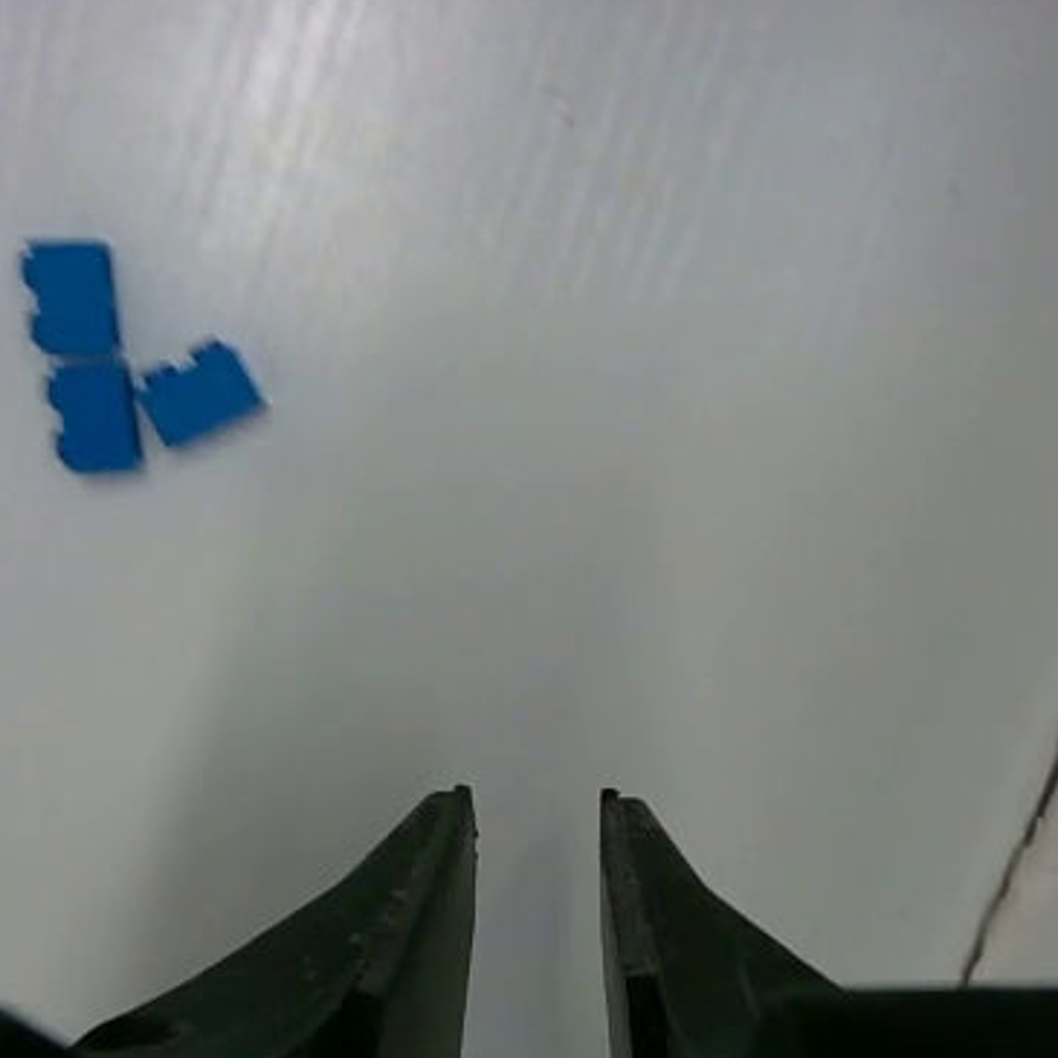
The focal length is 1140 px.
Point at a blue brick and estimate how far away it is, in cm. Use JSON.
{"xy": [68, 271], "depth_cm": 16.2}
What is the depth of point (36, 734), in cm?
18.1
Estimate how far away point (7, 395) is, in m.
0.167
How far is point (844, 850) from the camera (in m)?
0.213
